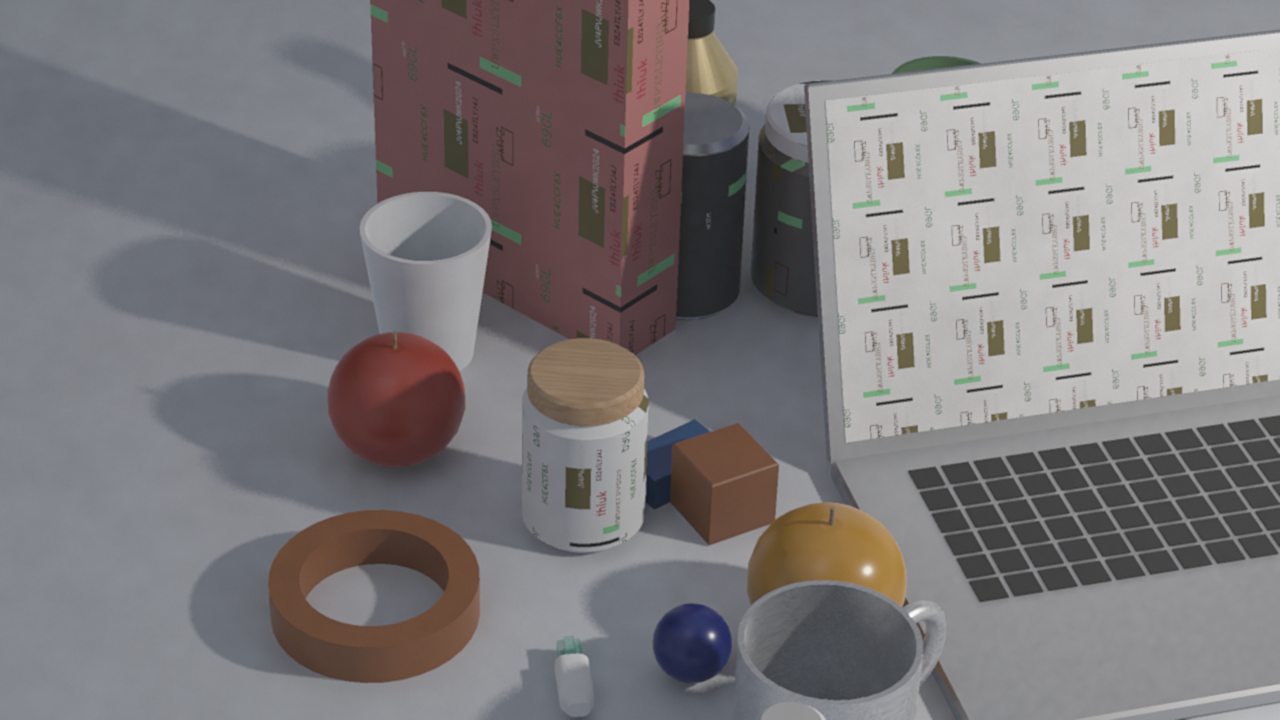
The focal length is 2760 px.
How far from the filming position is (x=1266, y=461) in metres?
1.52

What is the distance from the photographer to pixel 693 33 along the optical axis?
1.64 m

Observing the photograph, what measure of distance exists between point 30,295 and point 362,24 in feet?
1.24

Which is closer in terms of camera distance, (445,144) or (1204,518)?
(1204,518)

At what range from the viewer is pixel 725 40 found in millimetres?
1909

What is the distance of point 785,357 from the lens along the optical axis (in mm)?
1608

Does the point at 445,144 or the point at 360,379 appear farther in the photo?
the point at 445,144

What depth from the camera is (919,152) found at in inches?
58.38

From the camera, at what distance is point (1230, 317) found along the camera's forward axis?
1.55 m

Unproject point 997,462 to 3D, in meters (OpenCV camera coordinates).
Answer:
(0.196, 0.056, 1.511)

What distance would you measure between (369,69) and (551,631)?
1.907 ft

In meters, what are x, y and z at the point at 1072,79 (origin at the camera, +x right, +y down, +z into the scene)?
(0.235, -0.152, 1.496)

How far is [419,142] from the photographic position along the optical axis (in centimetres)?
162.9

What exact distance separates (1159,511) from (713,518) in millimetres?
241

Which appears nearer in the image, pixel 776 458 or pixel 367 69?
pixel 776 458

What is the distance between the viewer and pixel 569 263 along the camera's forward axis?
5.198 feet

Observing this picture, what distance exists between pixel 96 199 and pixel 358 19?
0.911 feet

